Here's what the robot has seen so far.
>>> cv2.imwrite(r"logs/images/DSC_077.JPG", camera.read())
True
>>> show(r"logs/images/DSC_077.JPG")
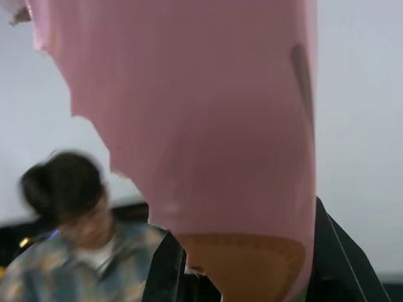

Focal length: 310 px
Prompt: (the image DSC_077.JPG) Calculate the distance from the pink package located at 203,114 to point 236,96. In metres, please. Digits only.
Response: 0.007

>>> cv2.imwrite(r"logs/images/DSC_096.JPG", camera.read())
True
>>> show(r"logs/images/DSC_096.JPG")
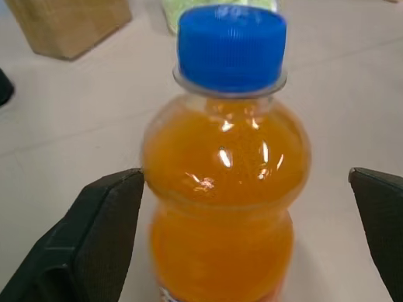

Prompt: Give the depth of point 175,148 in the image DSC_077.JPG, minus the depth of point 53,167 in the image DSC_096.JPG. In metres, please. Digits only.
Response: -0.200

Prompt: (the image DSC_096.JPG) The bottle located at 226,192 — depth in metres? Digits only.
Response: 0.087

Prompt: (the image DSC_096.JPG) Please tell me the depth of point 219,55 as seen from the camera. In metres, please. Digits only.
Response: 0.072

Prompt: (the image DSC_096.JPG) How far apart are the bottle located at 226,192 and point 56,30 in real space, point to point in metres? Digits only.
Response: 0.364

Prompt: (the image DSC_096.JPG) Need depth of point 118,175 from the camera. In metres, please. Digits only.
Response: 0.090

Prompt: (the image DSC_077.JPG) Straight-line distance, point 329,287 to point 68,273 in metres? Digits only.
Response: 0.962

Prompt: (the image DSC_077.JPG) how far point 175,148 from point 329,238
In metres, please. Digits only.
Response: 0.038

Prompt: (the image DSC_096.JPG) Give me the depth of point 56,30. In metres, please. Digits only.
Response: 0.367

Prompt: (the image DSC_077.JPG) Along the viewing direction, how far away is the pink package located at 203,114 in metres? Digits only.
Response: 0.055

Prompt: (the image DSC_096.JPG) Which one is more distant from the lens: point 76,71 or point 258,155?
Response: point 76,71

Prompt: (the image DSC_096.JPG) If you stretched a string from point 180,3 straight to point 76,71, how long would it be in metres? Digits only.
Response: 0.168

